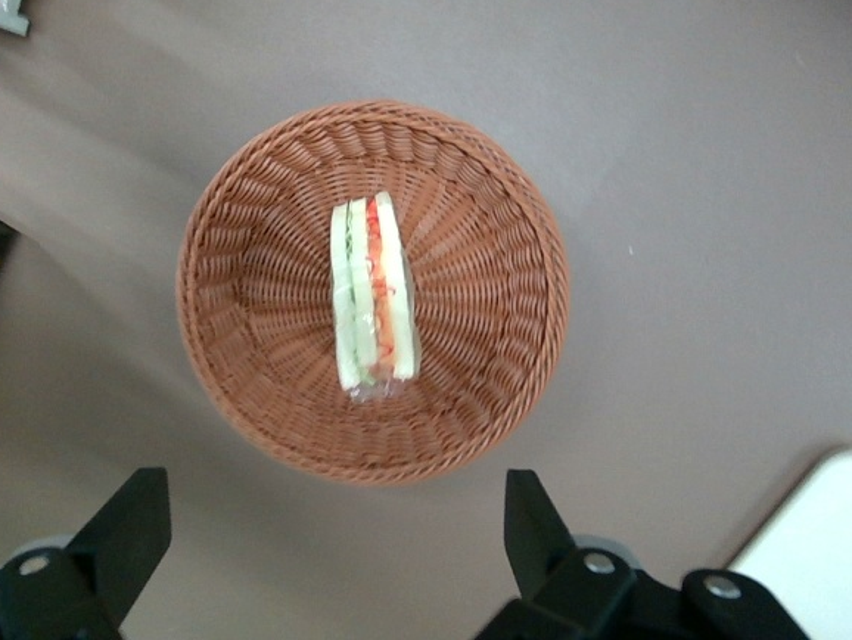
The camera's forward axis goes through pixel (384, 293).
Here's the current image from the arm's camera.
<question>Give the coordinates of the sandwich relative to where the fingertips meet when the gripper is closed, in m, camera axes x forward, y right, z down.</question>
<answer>0.216, 0.006, -0.054</answer>
